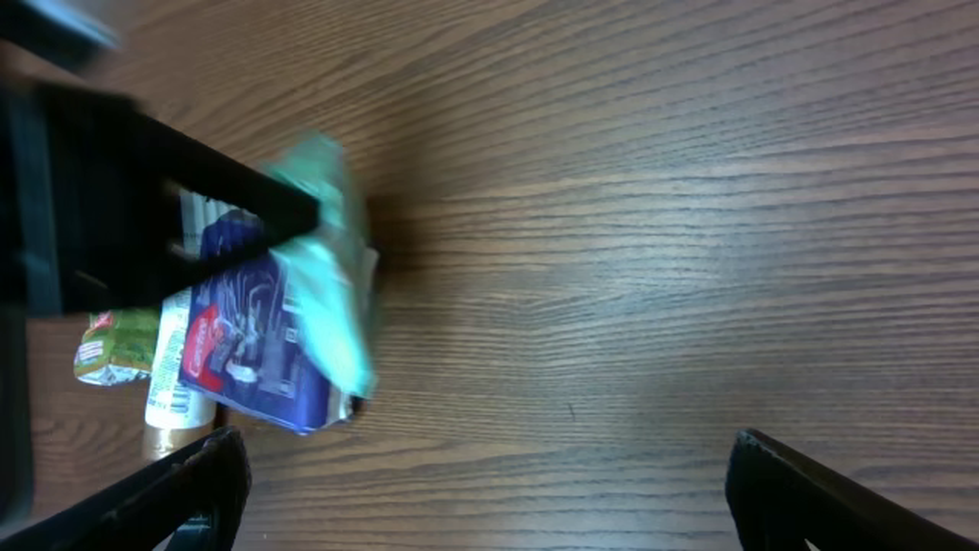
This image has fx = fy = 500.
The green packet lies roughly 406 millimetres from the fingertips.
